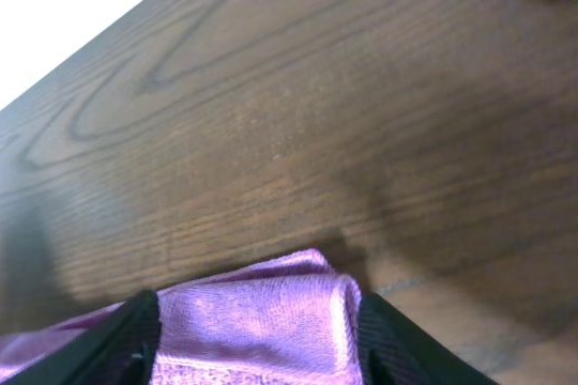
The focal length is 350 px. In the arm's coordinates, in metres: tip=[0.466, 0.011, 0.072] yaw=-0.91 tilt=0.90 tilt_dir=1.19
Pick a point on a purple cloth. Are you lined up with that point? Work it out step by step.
Purple cloth: pixel (258, 320)
Spot straight below the gripper: (335, 313)
Offset right in the image ≈ -0.038 m
Offset up in the image ≈ -0.003 m
Image right, in the arm's axes = (cos(yaw), sin(yaw)) = (cos(-0.91), sin(-0.91)) = (0.614, -0.790)
Image up, in the arm's axes = (-sin(yaw), cos(yaw)) = (0.790, 0.614)
Move = offset right × image right + offset up × image up = -0.038 × (0.614, -0.790) + (-0.003) × (0.790, 0.614) = (-0.026, 0.028) m
New position = tip + move = (0.466, 0.011) + (-0.026, 0.028) = (0.440, 0.039) m
Length of the move = √((-0.026)² + 0.028²) = 0.038 m
Lined up (within 0.02 m)? 0.038 ≥ 0.02, so no
